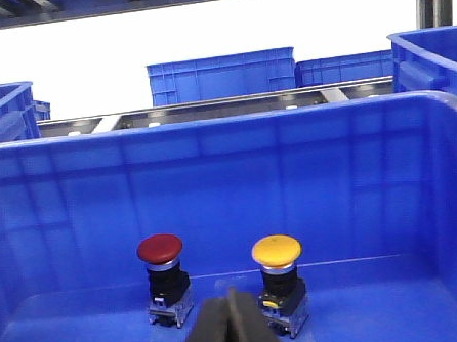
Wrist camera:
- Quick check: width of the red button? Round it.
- approximately 4 centimeters
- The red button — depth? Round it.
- approximately 42 centimeters
